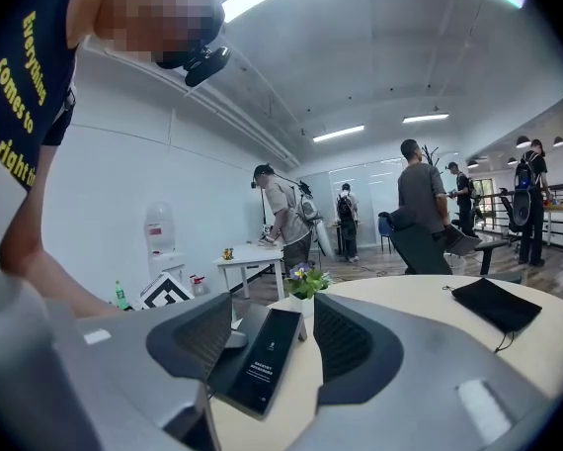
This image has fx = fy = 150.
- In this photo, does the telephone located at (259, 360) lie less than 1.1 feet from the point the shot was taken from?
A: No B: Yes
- B
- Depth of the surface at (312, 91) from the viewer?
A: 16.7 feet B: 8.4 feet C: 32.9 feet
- B
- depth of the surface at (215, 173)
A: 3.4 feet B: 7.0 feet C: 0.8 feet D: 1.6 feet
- B
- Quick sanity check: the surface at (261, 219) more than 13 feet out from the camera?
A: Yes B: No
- B
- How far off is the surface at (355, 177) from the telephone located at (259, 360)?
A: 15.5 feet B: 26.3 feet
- A
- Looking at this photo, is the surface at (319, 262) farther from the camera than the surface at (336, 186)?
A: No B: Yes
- A
